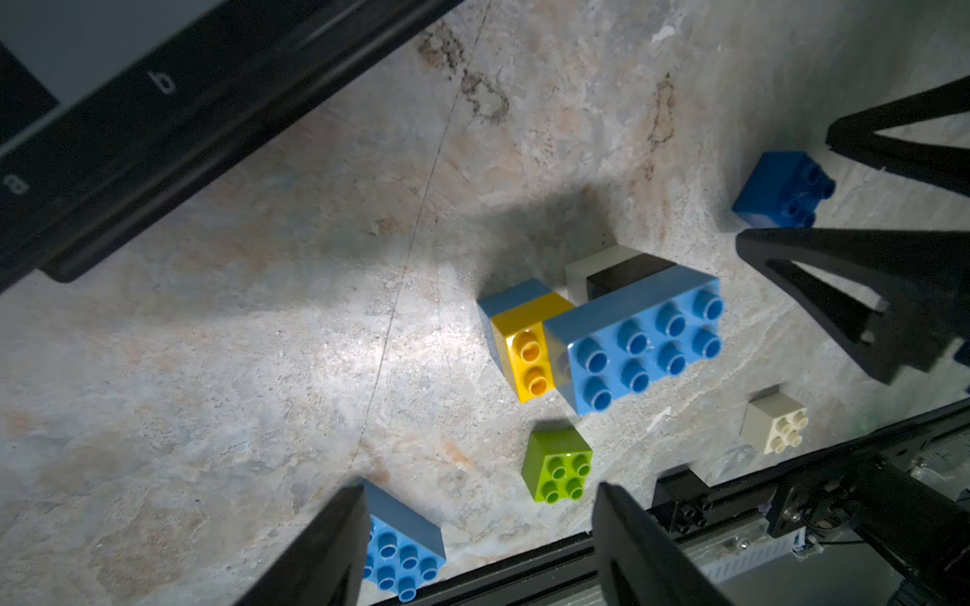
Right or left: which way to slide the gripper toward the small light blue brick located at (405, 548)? left
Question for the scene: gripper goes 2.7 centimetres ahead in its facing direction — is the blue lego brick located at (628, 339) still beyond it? yes
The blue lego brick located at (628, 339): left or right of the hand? right
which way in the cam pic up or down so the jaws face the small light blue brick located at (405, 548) down
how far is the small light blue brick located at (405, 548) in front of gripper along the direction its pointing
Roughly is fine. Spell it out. four centimetres
